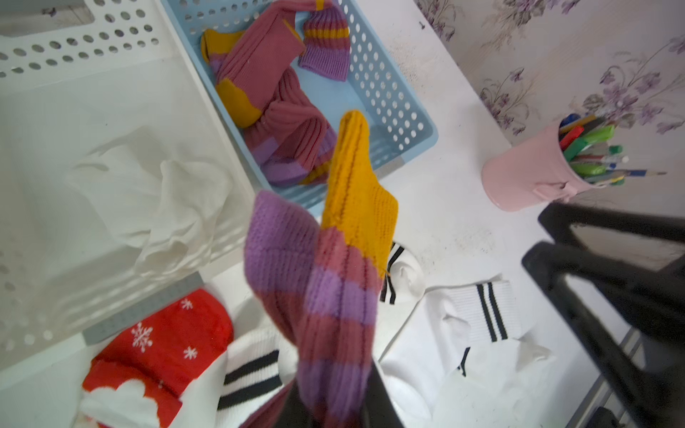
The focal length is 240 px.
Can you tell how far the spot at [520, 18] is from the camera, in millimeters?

The spot at [520, 18] sits about 406 mm away.

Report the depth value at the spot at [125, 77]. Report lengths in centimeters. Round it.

I'd estimate 29 cm.

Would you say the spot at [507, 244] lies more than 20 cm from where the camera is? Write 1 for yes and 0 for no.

1

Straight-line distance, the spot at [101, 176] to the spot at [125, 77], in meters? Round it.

Best guess: 0.14 m.

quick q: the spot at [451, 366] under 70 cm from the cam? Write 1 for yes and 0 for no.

1

